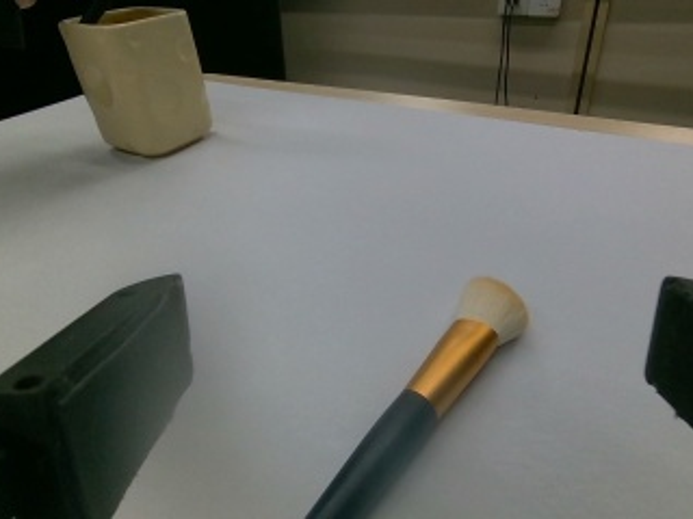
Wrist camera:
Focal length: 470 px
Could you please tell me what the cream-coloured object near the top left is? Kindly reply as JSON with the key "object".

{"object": "cup"}

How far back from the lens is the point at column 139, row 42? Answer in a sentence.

The camera is separated from the point at column 139, row 42 by 37.3cm.

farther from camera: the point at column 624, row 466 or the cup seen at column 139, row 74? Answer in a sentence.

Between the point at column 624, row 466 and the cup seen at column 139, row 74, the one lying at greater depth is the cup seen at column 139, row 74.

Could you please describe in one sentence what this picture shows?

A brush with a dark handle, a gold-coloured band and pale bristles lies on a white table between two dark gripper fingers, with a cream-coloured cup standing farther back.

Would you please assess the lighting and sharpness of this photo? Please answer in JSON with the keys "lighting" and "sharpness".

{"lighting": "somewhat dim, with soft shadows", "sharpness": "slightly soft, but the main objects are clear"}

